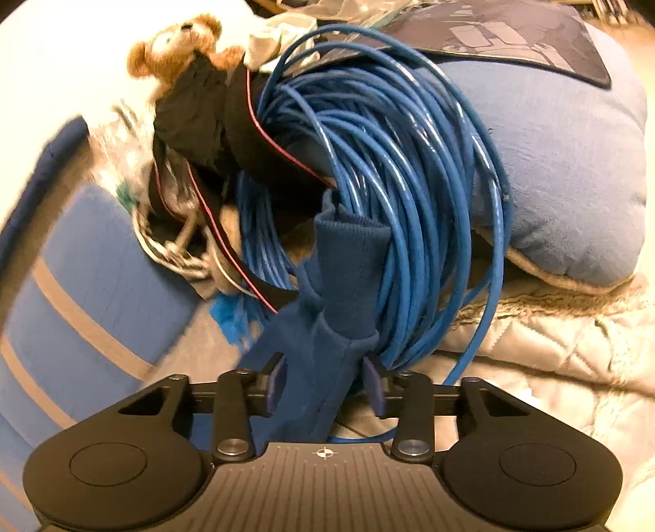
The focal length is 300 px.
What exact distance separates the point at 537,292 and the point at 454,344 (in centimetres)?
6.3

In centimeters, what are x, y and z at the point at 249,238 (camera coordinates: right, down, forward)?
(-8.6, -5.3, 33.2)

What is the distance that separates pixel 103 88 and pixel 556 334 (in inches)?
37.94

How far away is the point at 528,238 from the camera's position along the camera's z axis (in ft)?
0.415

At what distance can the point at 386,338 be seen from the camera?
0.154 m

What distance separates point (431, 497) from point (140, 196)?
519 mm

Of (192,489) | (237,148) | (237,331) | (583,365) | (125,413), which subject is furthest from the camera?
(237,331)

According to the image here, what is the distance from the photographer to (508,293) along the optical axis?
16.0 cm

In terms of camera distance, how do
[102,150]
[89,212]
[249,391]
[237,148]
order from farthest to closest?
[102,150], [89,212], [237,148], [249,391]

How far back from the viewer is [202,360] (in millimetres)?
375

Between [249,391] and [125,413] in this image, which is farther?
[249,391]

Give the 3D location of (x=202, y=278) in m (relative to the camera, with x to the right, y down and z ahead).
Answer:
(-0.193, -0.012, 0.451)

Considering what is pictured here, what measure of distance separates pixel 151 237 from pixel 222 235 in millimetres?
206

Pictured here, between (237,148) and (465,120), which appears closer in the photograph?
(465,120)

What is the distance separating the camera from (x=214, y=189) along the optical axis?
339mm

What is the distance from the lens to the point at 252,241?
1.093 ft

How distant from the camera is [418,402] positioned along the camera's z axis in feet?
0.250

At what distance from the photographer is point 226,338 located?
1.216 ft

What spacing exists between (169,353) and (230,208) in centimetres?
28.0

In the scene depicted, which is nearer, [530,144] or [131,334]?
[530,144]

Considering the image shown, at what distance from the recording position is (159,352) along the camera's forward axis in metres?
0.472

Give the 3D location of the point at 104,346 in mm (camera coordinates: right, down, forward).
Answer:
(-387, 104, 425)

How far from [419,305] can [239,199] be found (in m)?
0.252
